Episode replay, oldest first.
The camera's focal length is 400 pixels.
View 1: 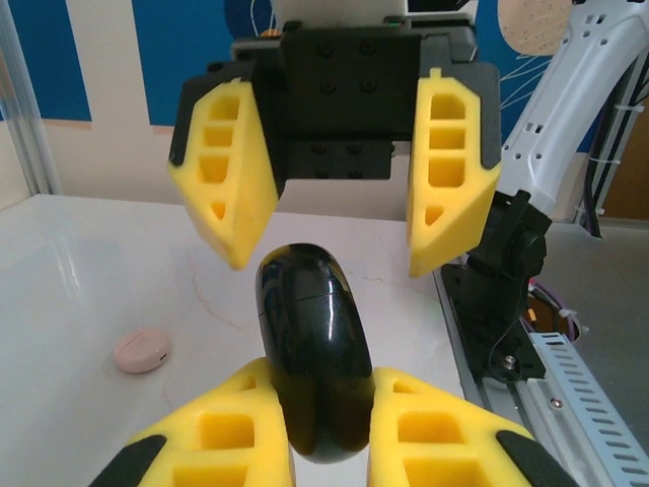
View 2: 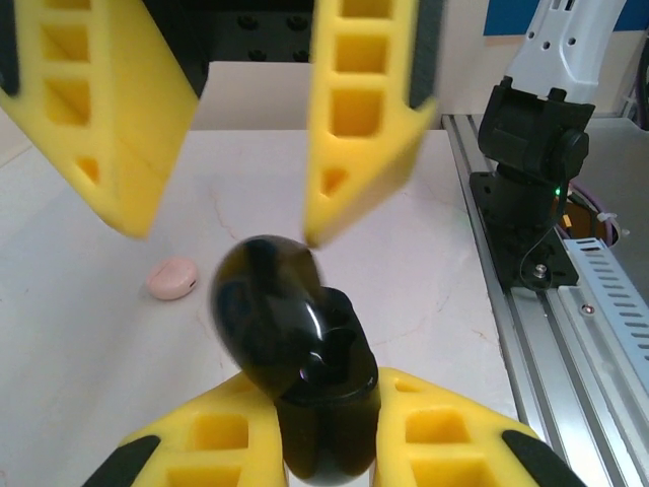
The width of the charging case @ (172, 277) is 47 mm.
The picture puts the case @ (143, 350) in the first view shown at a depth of 367 mm.
